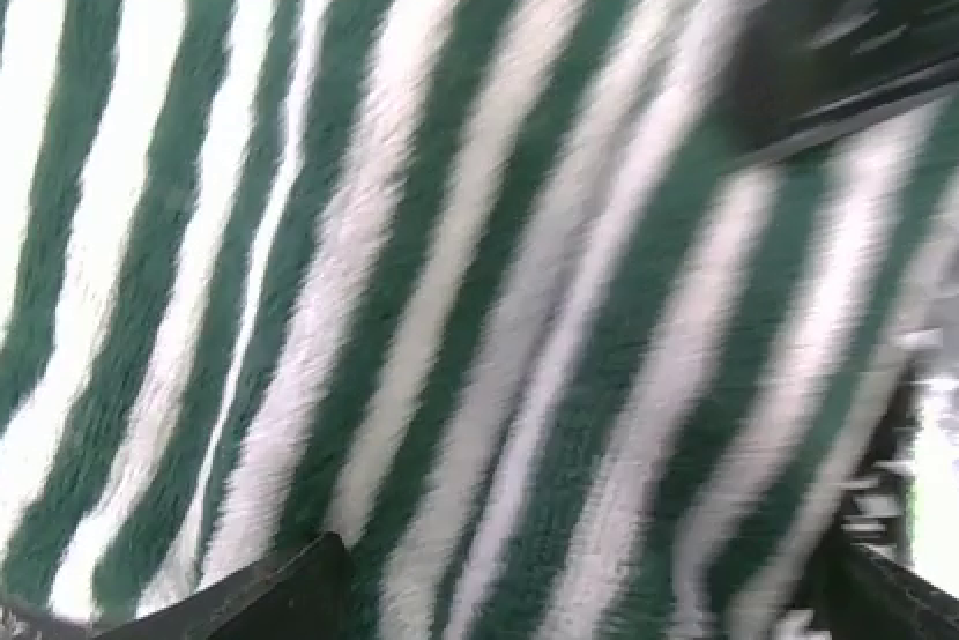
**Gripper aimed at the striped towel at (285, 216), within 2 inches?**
No.

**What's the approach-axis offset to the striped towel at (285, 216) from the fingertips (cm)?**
3.0 centimeters.

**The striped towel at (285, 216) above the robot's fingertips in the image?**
Yes.

